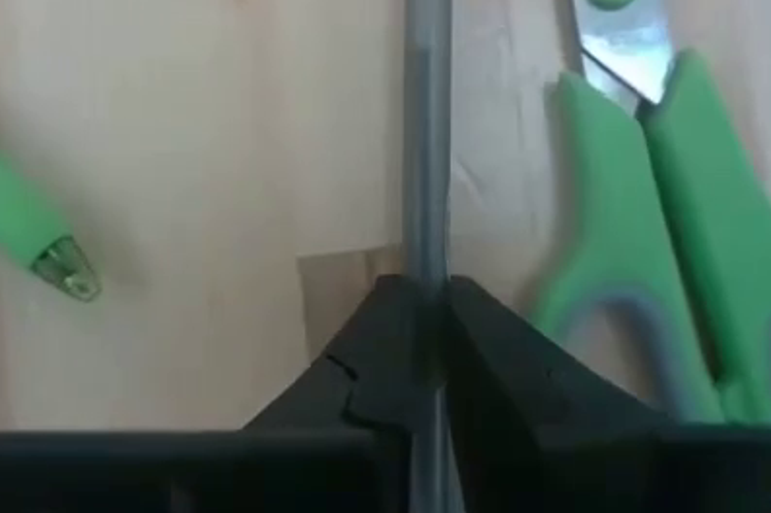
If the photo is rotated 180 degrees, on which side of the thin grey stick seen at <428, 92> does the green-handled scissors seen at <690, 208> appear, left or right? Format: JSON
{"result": "left"}
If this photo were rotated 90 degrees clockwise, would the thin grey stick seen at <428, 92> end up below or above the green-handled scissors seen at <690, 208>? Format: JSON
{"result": "above"}
